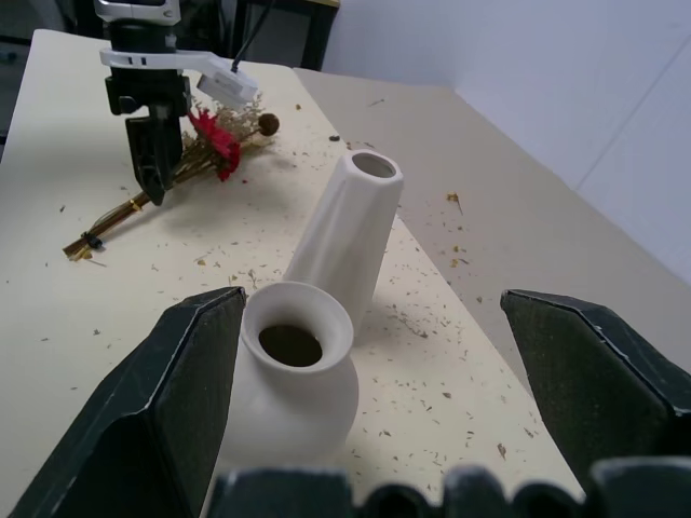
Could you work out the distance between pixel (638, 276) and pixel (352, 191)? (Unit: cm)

50.3 centimeters

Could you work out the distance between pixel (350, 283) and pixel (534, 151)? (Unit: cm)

61.8 centimeters

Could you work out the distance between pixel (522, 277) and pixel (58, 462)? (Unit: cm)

49.9 centimeters

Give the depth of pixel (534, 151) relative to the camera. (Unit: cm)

76.7 centimeters

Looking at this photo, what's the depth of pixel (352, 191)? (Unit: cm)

26.4 centimeters

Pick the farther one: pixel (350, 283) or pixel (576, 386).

pixel (350, 283)

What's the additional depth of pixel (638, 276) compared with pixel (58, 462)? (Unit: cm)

51.9 centimeters

